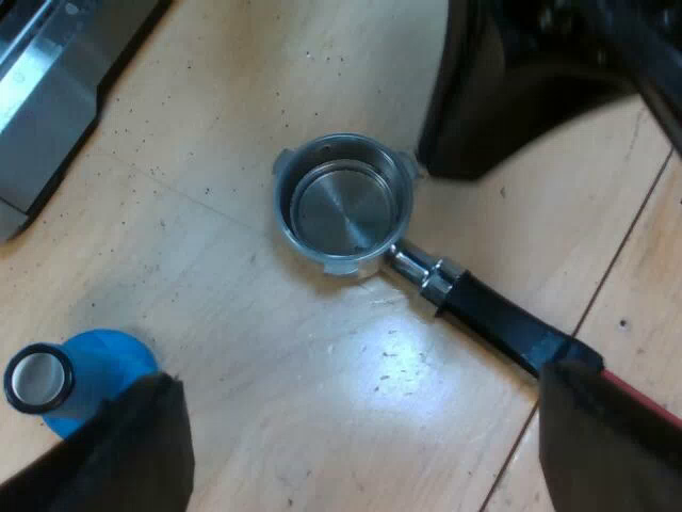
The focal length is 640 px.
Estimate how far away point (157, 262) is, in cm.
30.0
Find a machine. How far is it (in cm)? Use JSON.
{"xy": [42, 96], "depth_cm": 26.7}
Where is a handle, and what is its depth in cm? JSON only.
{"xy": [502, 321], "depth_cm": 27.7}
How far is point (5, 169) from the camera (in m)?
0.266
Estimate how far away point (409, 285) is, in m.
0.302
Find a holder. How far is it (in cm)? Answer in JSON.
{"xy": [343, 203], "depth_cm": 29.5}
